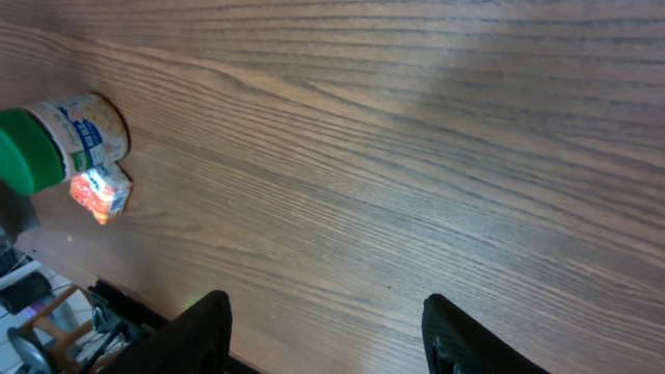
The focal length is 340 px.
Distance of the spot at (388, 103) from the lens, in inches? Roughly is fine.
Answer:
about 8 in
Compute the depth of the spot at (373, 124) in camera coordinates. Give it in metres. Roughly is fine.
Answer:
about 0.20 m
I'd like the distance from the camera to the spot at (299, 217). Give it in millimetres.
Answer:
about 264 mm
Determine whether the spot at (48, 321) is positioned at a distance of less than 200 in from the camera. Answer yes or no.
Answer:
yes
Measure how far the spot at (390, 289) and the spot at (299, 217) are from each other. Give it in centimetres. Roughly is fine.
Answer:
about 9 cm
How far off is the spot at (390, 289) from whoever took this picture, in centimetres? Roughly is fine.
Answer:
about 26 cm
